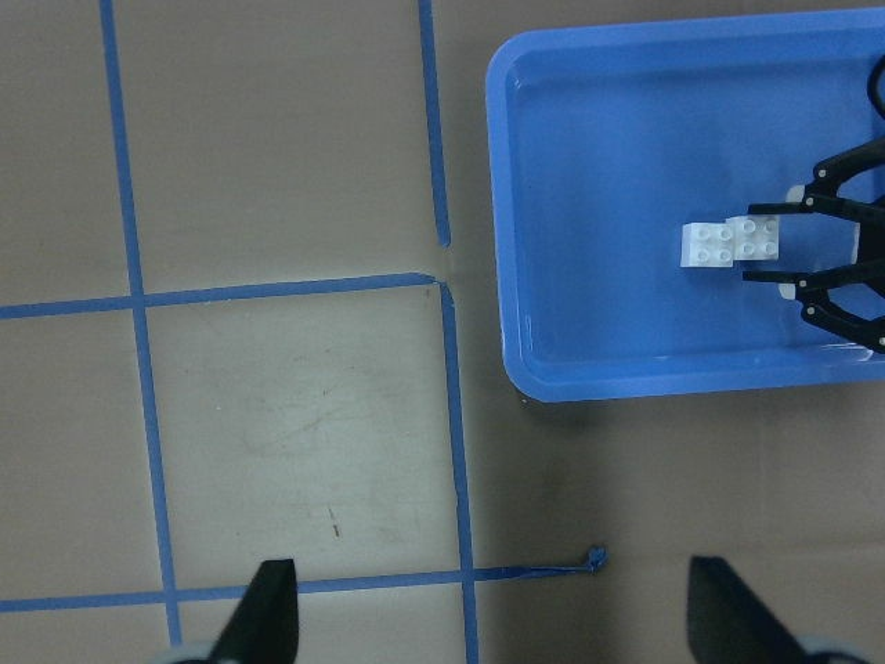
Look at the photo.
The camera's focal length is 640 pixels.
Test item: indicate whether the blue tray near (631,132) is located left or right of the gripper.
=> Right
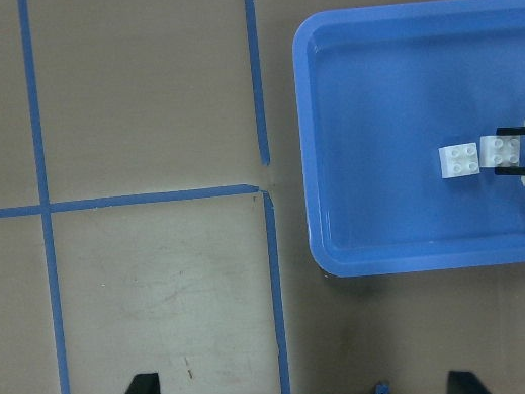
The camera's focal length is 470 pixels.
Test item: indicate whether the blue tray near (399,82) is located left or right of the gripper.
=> Right
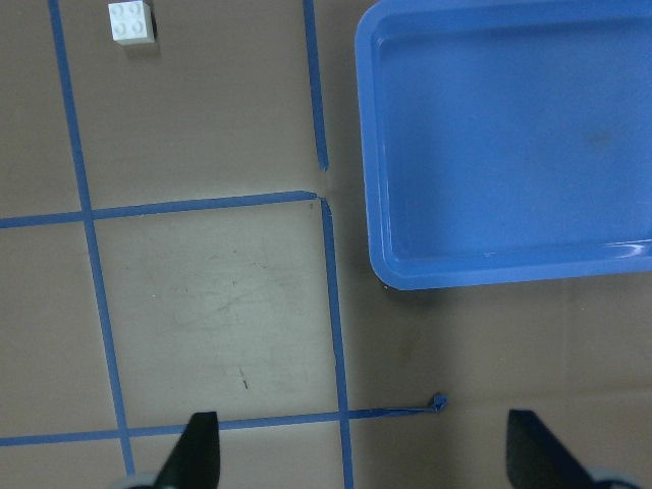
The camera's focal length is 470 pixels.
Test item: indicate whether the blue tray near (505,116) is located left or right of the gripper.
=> Right
